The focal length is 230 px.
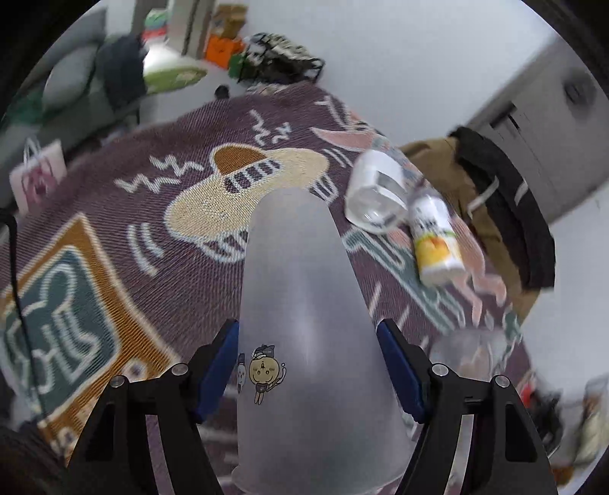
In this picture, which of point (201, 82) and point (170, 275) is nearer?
point (170, 275)

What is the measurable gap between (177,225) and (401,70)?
5.338 feet

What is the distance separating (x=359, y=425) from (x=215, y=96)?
6.684ft

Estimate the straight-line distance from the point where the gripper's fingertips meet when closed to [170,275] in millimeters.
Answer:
133

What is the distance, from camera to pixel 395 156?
0.331m

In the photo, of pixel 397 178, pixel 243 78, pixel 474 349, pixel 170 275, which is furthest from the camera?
pixel 243 78

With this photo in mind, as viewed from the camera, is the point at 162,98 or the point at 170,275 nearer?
the point at 170,275

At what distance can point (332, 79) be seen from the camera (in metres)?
1.348

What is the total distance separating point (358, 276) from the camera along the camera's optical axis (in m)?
0.256

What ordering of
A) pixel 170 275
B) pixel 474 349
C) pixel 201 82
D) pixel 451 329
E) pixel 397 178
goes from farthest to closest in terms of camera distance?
pixel 201 82, pixel 451 329, pixel 397 178, pixel 474 349, pixel 170 275

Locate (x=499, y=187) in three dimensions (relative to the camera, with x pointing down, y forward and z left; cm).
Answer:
(-18.7, 42.5, -48.6)

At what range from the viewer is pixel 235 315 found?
0.190 m

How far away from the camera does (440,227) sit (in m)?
0.265

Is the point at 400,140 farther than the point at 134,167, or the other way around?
the point at 400,140

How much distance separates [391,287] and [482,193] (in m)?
0.435

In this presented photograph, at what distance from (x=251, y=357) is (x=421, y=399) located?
0.069 meters

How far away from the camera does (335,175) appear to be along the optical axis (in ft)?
1.019

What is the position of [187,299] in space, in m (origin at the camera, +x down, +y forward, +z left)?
(0.032, 0.179, 0.102)

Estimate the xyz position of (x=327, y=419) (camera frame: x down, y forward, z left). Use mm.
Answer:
(57, 71, -7)

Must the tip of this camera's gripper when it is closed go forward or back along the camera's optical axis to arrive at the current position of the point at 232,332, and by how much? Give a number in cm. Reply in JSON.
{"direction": "back", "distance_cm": 2.9}

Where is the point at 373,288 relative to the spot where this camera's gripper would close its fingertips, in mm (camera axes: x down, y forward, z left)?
(-7, 128, -73)

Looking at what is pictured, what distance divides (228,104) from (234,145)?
0.214ft

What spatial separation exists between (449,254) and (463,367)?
0.451ft

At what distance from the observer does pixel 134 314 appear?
153 mm

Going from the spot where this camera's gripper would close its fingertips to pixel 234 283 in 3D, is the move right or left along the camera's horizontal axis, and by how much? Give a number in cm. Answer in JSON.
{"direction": "left", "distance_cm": 6.7}

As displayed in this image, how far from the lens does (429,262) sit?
0.261m

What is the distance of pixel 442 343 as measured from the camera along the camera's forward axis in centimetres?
23.7
